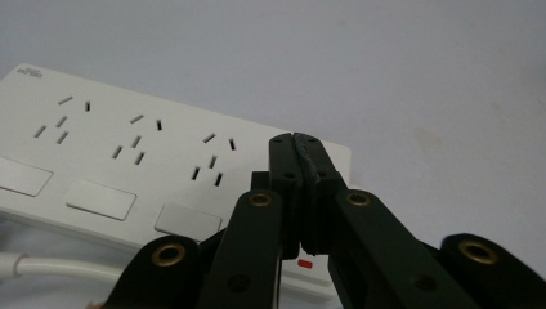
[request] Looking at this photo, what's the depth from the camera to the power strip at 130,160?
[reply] It's roughly 148 millimeters from the lens.
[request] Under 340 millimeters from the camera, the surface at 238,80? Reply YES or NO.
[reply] YES.
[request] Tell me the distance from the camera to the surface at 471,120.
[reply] Around 224 millimeters.
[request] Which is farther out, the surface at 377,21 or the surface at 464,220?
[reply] The surface at 377,21 is farther.
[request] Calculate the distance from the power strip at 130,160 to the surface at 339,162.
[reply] Around 115 millimeters.
